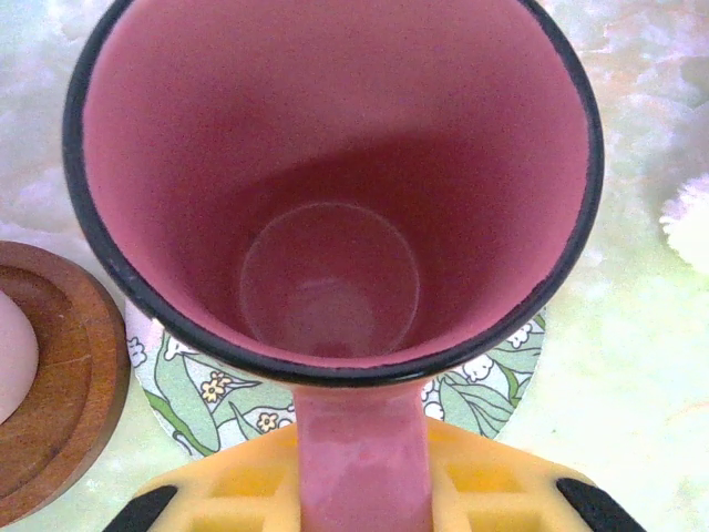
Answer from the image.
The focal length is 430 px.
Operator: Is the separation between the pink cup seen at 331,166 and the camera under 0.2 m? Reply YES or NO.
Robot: YES
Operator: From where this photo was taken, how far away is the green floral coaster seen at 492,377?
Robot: 0.177 m
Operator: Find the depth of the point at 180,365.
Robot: 0.172 m
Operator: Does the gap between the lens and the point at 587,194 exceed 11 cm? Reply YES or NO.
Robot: NO
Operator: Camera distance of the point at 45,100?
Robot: 0.200 m
